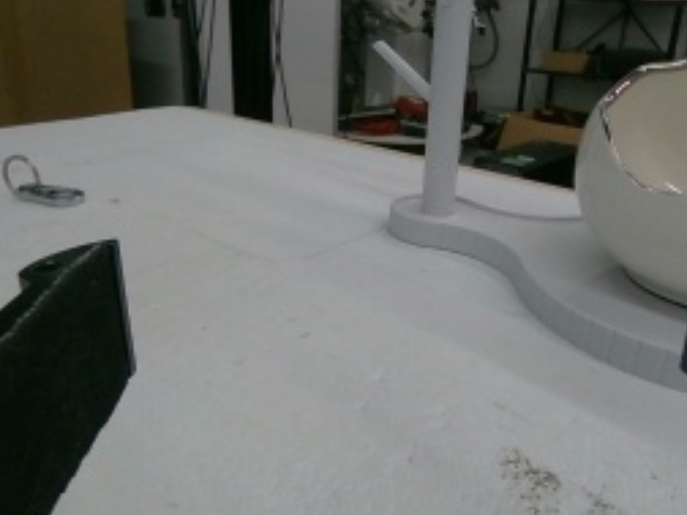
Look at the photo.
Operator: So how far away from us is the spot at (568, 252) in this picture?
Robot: around 30.9 centimeters
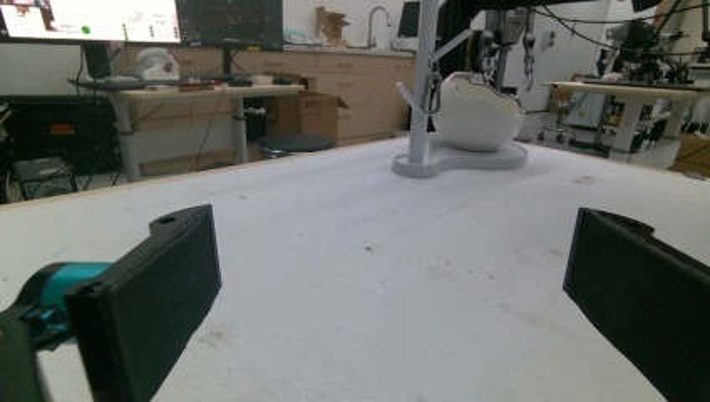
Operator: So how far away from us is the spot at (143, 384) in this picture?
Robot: around 6.2 centimeters
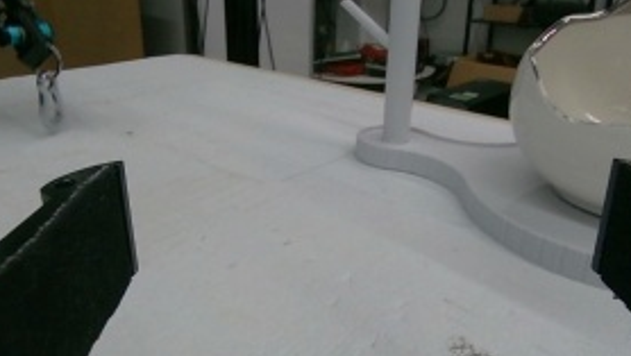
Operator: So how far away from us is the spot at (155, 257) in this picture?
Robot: around 24.4 centimeters
